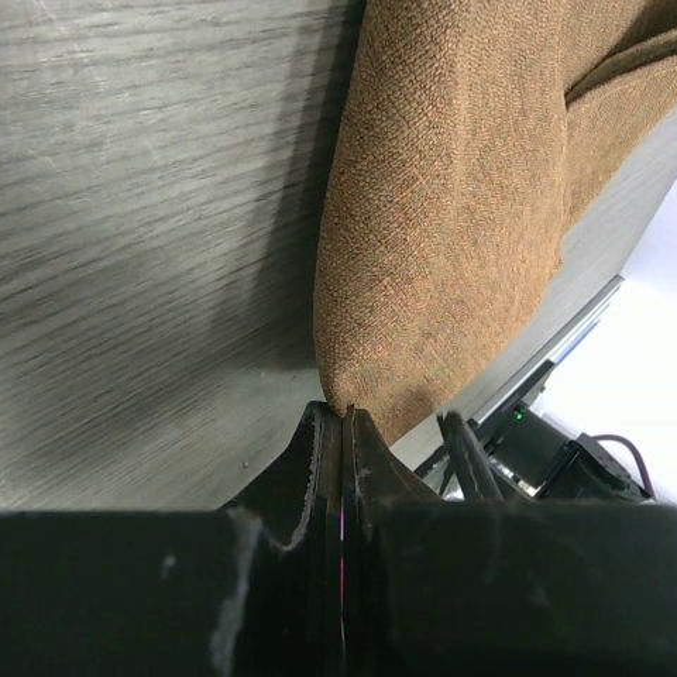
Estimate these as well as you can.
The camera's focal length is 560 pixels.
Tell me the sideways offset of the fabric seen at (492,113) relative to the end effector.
I'd say 4.5 centimeters to the right.
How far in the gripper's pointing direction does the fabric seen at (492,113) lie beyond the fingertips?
Looks like 7.2 centimeters.
